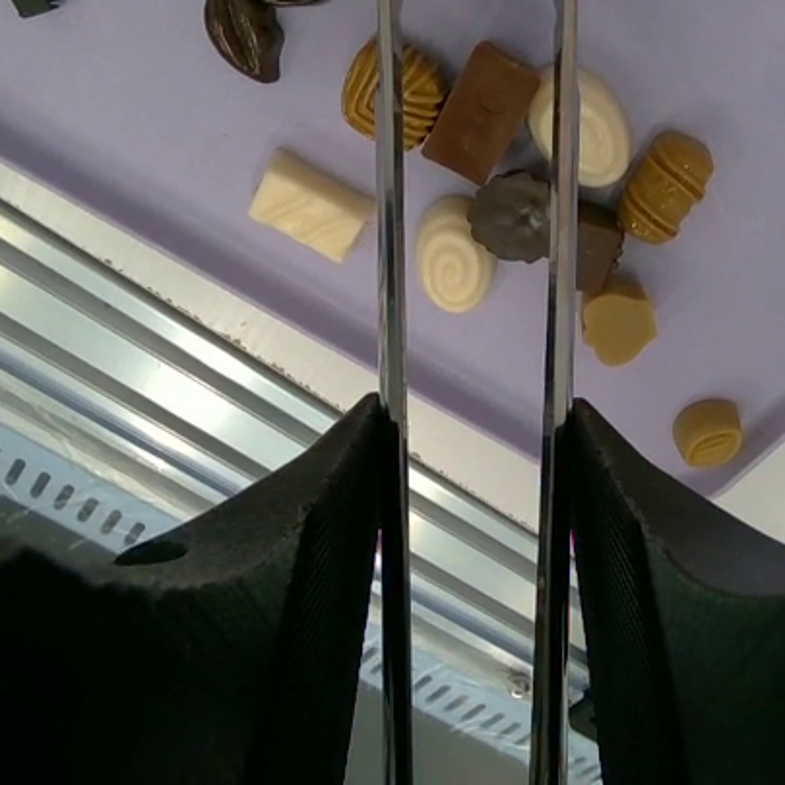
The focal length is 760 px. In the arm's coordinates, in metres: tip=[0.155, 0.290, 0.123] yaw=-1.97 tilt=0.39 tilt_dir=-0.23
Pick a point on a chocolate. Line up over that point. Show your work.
Chocolate: at (243, 28)
Going straight down, the gripper lands at: (500, 238)
Error right in the image: about -0.072 m
Error up in the image: about 0.058 m
Image right, in the arm's axes = (cos(yaw), sin(yaw)) = (cos(-1.97), sin(-1.97)) = (-0.389, -0.921)
Image up, in the arm's axes = (-sin(yaw), cos(yaw)) = (0.921, -0.389)
Move = error right * image right + error up * image up = -0.072 * (-0.389, -0.921) + 0.058 * (0.921, -0.389) = (0.081, 0.044) m
Target = tip + move = (0.155, 0.290) + (0.081, 0.044) = (0.236, 0.334) m
Length of the move = sqrt(0.081^2 + 0.044^2) = 0.092 m
Lined up to begin with (within 0.02 m)? 0.092 >= 0.02, so no
